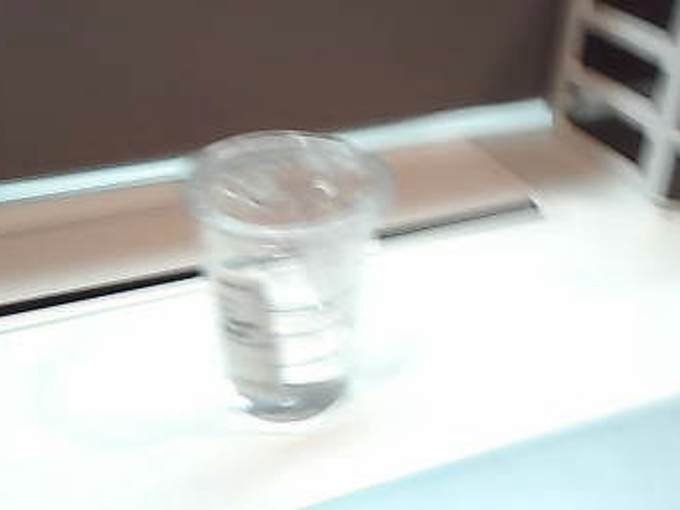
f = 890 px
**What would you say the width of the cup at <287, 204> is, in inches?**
The cup at <287, 204> is roughly 2.8in across.

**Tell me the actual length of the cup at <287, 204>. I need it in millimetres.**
The physical length of the cup at <287, 204> comes to roughly 126mm.

